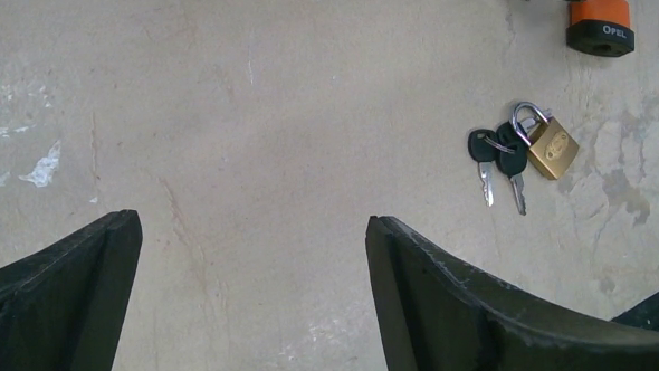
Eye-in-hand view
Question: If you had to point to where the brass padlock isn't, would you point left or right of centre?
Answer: left

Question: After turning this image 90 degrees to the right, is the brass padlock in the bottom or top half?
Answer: bottom

